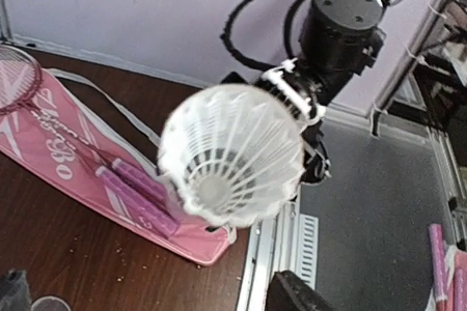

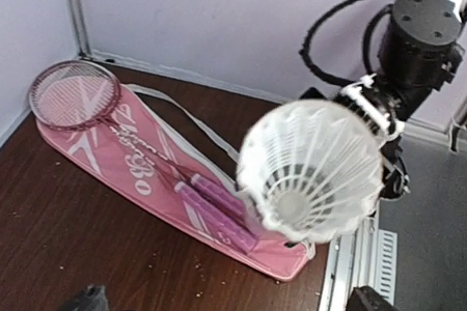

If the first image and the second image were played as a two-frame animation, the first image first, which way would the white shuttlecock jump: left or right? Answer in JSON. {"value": "right"}
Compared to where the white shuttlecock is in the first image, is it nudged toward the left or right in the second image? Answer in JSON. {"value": "right"}
